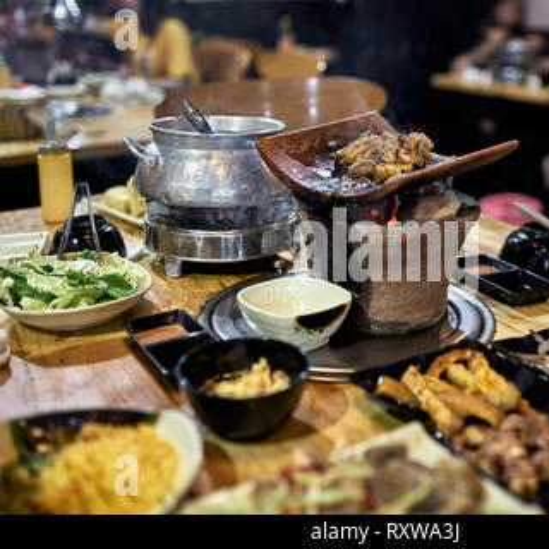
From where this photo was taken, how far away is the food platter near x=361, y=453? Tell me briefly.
Approximately 35.8 in.
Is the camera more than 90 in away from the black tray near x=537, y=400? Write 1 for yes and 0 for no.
0
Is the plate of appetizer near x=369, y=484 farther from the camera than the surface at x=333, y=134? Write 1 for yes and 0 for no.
0
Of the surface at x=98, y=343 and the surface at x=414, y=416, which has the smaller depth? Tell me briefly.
Pretty sure it's the surface at x=414, y=416.
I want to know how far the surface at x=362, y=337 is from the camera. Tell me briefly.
47.0 in, roughly.
